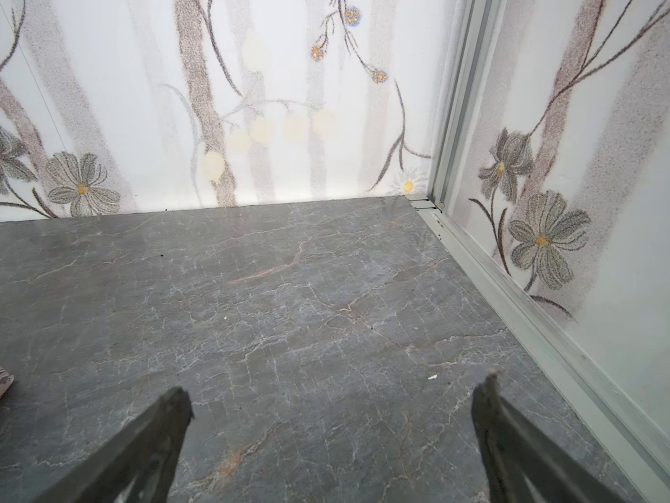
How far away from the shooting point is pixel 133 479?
0.070 meters

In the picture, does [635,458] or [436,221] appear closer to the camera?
[635,458]

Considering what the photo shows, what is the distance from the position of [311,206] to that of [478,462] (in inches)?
13.96

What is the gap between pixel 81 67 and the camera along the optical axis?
0.355 m

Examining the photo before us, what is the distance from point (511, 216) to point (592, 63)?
0.163 metres

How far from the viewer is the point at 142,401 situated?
0.210 m

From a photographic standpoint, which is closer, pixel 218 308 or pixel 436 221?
pixel 218 308

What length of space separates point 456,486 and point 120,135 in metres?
0.537

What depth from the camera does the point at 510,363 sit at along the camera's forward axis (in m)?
0.245

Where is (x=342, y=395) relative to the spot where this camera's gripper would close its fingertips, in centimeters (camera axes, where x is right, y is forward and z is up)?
(0.9, 12.3, -5.4)

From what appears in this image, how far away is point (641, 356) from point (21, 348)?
53.9cm

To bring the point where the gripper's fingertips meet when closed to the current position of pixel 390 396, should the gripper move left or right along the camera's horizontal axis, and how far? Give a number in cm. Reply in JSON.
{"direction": "right", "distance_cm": 4.5}

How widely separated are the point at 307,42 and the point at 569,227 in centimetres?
38.0

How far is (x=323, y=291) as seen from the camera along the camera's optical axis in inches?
12.15

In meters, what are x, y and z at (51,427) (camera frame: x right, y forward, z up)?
(-0.199, 0.194, -0.115)

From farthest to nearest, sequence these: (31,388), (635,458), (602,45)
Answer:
(602,45), (31,388), (635,458)

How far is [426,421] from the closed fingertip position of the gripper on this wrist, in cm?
14.4

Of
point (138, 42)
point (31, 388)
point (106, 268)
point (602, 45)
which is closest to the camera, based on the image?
point (31, 388)

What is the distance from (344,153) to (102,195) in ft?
1.307

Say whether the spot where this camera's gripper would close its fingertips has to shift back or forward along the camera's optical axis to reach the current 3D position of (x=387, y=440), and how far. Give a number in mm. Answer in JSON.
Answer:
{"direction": "forward", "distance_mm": 100}

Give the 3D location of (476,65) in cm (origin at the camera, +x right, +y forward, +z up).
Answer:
(19.3, 38.8, 23.7)

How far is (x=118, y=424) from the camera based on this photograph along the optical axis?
0.197 m

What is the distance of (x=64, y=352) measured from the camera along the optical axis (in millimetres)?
240

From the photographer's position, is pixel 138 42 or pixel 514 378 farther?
pixel 138 42

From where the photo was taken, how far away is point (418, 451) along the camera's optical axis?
0.192 metres

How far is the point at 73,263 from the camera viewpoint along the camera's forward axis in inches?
13.17

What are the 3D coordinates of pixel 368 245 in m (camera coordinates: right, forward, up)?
(0.044, 0.379, 0.008)
